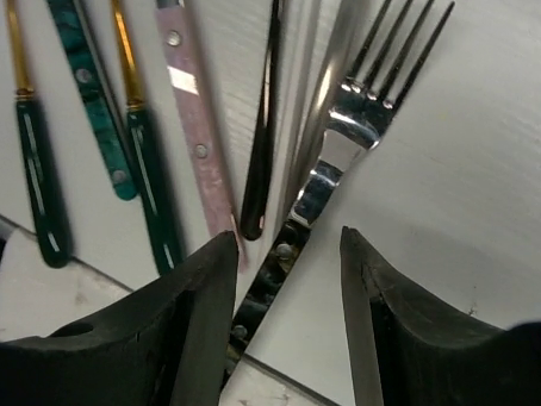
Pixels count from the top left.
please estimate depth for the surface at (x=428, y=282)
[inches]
7.6 in.

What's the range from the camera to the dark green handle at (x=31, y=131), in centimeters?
22.2 cm.

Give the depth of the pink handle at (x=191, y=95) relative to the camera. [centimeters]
19.3 cm.

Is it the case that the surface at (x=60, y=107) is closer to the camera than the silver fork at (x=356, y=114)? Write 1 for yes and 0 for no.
0

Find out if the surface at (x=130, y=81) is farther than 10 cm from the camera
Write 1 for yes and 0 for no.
1

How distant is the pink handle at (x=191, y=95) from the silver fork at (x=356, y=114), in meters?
0.068 m.

